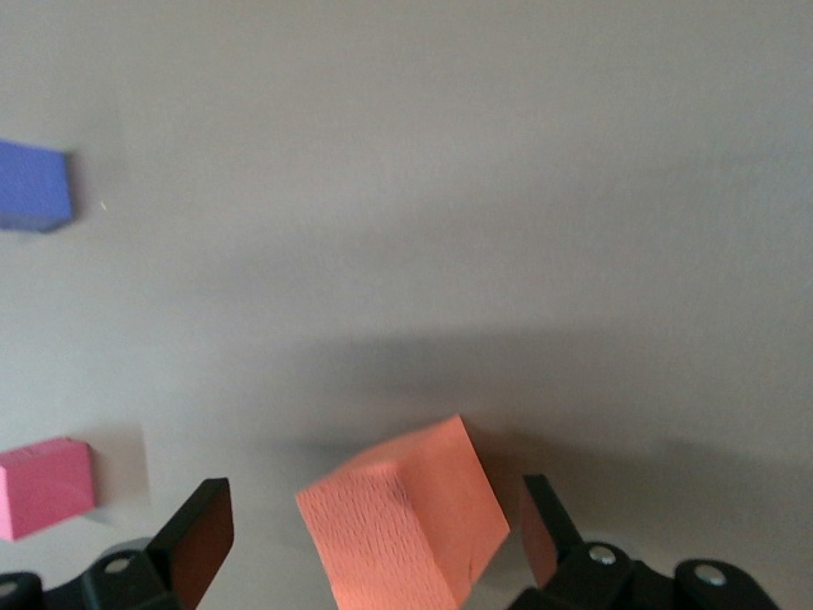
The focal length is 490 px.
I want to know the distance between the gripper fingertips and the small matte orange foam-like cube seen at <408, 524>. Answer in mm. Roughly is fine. Approx. 34 millimeters
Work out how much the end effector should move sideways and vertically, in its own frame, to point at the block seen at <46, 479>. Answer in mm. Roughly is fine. 288 millimeters left, then 111 millimeters down
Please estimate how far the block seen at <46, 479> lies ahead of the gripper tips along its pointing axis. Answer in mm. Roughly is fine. Approx. 231 millimeters
